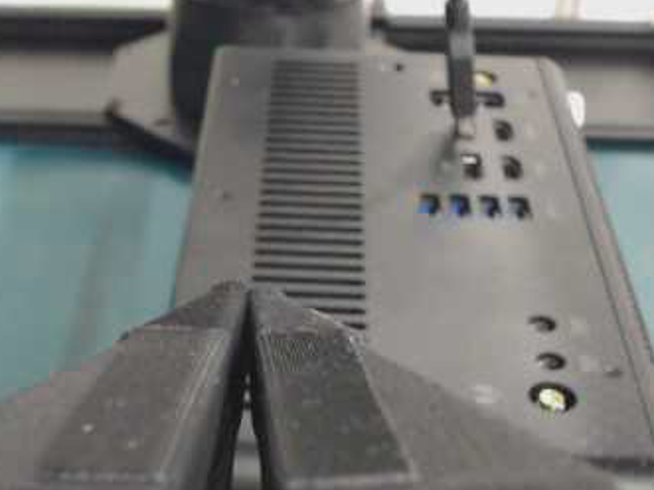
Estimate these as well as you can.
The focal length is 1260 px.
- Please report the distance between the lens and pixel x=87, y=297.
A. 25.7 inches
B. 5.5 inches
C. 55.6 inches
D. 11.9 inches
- A. 25.7 inches
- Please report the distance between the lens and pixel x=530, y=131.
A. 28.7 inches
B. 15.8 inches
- B. 15.8 inches
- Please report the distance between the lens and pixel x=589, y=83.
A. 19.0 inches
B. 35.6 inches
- B. 35.6 inches
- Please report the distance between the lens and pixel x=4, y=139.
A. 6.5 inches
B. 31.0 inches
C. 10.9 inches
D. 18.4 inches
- B. 31.0 inches
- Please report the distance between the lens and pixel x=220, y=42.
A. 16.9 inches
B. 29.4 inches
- B. 29.4 inches
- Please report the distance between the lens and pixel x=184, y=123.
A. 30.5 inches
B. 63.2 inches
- A. 30.5 inches
